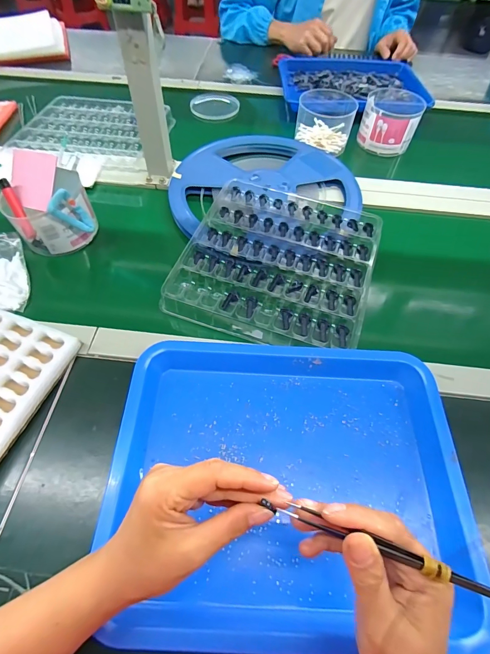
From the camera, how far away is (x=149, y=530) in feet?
0.700

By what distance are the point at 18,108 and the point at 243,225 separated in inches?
24.49

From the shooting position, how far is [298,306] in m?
0.440

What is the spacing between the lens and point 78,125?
0.675 metres

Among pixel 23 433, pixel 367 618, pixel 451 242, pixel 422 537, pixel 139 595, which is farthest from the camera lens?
pixel 451 242

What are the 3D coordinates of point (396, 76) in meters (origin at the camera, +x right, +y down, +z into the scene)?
(0.381, -0.629, 0.854)

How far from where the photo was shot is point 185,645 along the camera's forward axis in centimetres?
26.4

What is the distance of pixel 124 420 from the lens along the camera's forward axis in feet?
1.125

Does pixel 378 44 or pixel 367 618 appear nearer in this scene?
pixel 367 618

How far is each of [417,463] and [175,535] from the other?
26.2 centimetres

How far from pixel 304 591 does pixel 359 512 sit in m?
0.145

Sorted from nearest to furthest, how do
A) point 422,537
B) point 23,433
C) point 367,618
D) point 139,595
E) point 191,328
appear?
point 367,618
point 139,595
point 422,537
point 23,433
point 191,328

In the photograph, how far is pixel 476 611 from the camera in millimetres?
269

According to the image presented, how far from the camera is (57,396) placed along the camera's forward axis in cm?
38.7

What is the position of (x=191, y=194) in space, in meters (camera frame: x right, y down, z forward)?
(-0.090, -0.225, 0.575)

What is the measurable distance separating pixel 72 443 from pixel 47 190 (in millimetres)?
345

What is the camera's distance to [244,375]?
402mm

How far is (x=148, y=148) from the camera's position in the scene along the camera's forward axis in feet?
1.850

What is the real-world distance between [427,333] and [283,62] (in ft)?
2.629

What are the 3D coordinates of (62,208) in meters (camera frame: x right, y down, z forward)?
(-0.249, -0.162, 0.462)

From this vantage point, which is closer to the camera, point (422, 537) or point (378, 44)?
point (422, 537)

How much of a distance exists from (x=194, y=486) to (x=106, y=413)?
0.201 metres

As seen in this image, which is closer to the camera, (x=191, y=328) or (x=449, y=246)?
(x=191, y=328)
